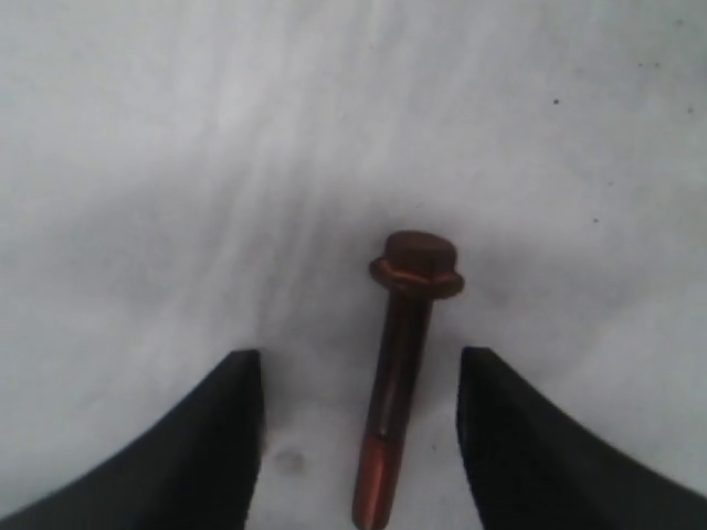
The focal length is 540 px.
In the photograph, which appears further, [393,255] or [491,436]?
[393,255]

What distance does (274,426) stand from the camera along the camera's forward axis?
5.23 inches

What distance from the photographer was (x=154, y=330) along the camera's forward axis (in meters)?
0.122

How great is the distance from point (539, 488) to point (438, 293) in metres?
0.048

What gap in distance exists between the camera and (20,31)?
0.104m

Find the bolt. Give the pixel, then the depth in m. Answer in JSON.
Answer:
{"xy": [400, 387], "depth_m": 0.126}

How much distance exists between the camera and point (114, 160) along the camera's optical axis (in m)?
0.113

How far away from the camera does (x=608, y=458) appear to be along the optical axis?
0.075 metres

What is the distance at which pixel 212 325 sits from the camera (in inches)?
4.90

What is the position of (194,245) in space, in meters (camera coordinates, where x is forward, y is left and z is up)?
(0.120, 0.035, -0.001)

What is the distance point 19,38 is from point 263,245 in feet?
0.201

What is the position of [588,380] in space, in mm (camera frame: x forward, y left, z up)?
(146, -62, -37)

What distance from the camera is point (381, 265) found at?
119 mm

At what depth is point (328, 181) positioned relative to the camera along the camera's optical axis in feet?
0.399

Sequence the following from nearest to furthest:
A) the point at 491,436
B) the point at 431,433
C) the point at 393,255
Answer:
the point at 491,436 < the point at 393,255 < the point at 431,433

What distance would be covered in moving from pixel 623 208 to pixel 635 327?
0.033m

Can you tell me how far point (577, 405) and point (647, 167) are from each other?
6.5 centimetres

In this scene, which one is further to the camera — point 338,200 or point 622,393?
point 622,393
